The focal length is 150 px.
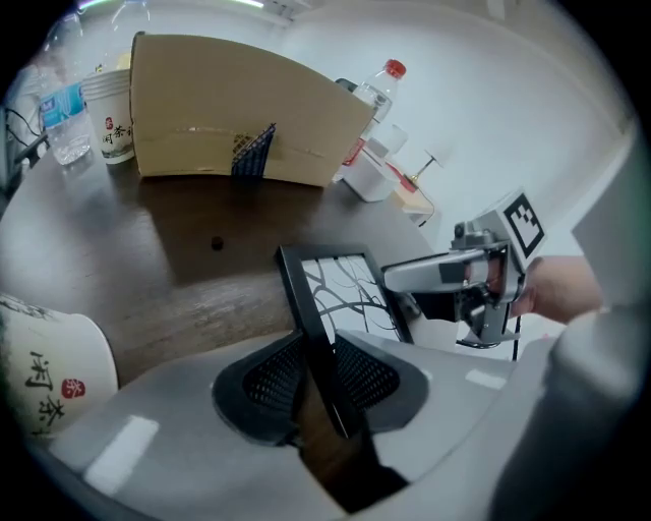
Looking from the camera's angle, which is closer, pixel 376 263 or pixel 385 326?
pixel 385 326

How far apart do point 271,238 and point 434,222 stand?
56.73 inches

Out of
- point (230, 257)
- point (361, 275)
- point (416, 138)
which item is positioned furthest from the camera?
point (416, 138)

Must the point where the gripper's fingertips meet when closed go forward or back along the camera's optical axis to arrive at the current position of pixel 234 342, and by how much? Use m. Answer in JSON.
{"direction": "back", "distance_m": 0.026}

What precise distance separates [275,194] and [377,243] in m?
0.16

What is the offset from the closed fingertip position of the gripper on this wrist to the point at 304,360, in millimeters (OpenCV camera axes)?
(-21, 31, 1)

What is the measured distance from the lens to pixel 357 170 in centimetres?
26.8

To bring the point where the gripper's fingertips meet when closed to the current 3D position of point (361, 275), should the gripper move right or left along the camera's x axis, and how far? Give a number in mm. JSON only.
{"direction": "right", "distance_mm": 37}

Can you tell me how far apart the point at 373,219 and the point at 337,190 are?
3.26 inches

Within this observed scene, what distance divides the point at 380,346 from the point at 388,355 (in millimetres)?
12

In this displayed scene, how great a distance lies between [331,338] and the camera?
0.12 meters

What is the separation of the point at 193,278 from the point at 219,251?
0.03 metres

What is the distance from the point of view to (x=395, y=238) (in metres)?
0.27

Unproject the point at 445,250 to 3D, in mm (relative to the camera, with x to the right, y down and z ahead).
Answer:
(1061, -58, 1097)

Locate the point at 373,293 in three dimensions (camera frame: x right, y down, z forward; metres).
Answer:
(0.058, 0.039, 0.159)

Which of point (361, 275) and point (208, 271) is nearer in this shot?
point (208, 271)

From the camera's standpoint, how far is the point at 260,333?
95 mm

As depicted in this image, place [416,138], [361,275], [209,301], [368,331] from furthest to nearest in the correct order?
[416,138], [361,275], [368,331], [209,301]

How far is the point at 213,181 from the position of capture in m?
0.14

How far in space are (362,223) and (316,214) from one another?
0.276ft

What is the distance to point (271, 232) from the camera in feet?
0.47

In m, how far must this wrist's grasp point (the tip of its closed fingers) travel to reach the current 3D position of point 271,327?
0.04

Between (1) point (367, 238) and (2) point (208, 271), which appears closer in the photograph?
(2) point (208, 271)

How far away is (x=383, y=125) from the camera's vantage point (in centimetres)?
115.3

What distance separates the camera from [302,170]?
0.618 ft

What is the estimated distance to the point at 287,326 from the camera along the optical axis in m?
0.11

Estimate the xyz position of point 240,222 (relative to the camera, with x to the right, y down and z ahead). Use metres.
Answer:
(-0.074, -0.033, 0.131)
